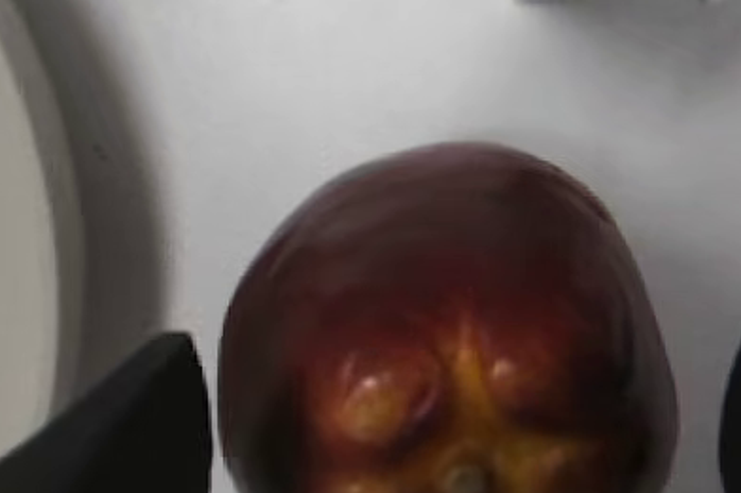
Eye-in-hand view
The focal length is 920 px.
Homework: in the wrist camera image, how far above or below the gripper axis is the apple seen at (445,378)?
up 2 cm
